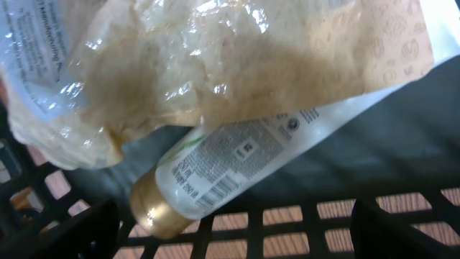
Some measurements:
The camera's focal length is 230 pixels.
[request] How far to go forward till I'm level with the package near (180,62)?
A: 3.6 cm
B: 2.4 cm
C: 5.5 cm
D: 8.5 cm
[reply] C
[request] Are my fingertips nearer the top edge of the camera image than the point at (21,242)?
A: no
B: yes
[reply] B
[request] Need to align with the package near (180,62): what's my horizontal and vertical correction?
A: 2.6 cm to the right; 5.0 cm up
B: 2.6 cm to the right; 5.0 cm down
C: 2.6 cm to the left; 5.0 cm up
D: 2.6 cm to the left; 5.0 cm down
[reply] C
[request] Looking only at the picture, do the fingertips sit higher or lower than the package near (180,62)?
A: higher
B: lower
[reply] B
